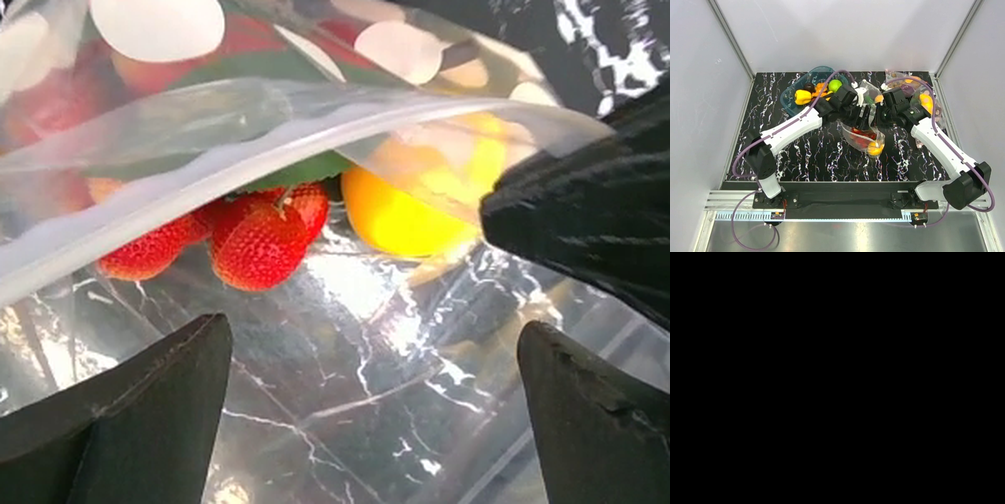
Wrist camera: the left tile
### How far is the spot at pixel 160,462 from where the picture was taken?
10.4 cm

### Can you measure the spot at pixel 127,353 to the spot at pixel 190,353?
20.5 cm

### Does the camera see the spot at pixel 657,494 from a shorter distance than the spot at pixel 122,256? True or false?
true

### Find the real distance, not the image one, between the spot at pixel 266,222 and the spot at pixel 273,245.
0.9 cm

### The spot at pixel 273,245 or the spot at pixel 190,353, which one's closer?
the spot at pixel 190,353

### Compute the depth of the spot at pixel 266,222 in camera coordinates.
25.3 cm

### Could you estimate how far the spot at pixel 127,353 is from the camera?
30.9 cm

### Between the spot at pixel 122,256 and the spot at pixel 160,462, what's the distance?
14.3 cm

